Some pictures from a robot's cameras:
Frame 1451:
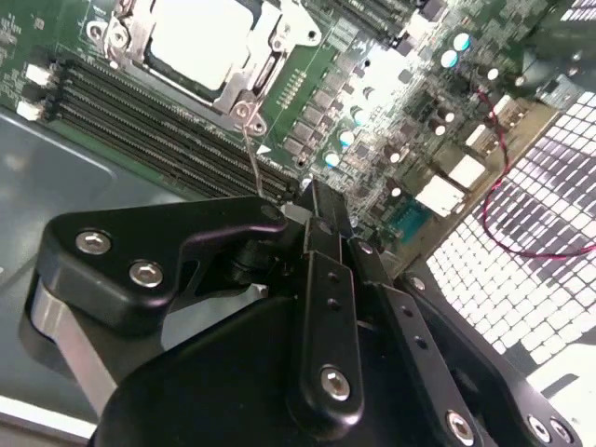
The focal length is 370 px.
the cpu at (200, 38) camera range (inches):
7.3
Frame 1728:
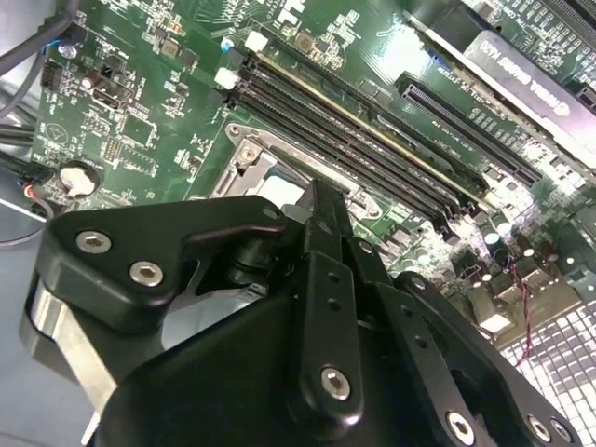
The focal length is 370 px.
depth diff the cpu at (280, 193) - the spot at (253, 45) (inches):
2.3
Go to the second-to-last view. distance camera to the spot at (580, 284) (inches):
5.2
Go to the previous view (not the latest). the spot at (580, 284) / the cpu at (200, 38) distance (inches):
7.8
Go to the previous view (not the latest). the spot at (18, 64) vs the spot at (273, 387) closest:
spot at (273, 387)
